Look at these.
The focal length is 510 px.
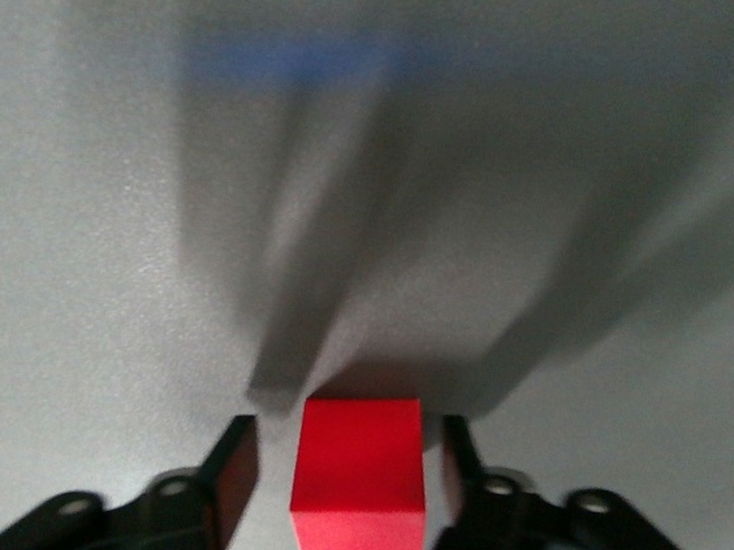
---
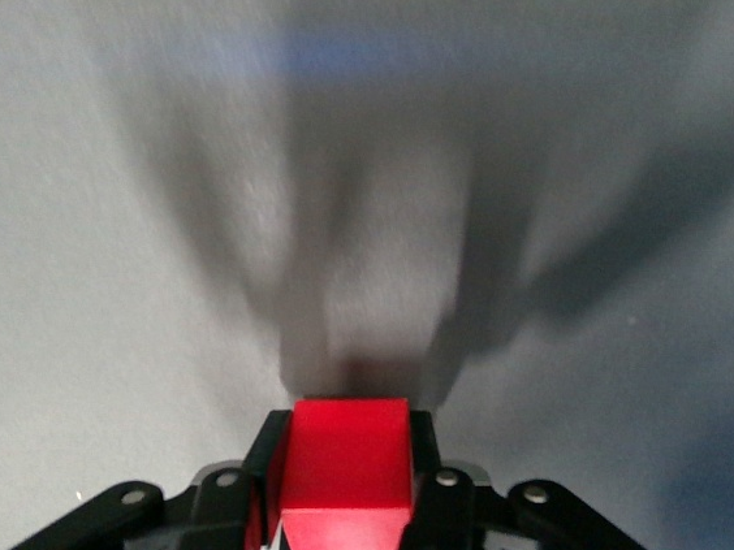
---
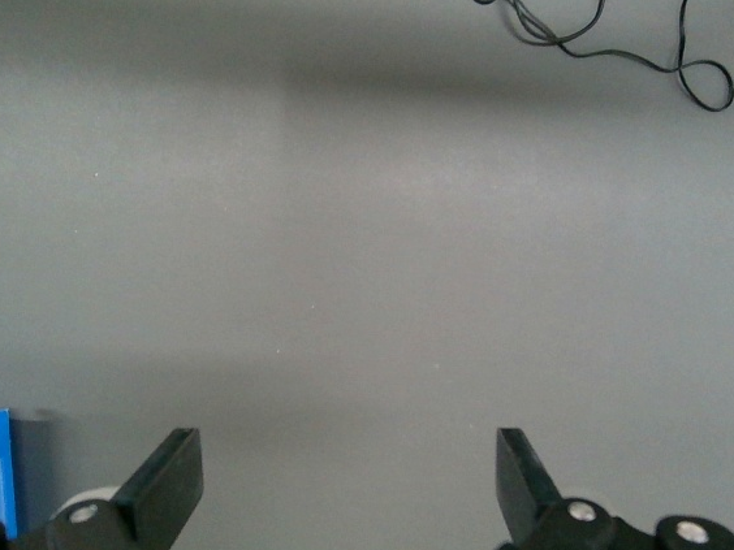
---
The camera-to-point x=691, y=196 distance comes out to 597mm.
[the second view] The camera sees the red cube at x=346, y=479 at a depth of 132mm.
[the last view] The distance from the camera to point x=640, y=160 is 593mm.
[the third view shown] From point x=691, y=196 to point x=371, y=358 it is 432mm.
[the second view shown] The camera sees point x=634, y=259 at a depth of 135mm.
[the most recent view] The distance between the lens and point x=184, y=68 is 581mm.
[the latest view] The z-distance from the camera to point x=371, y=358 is 608mm.
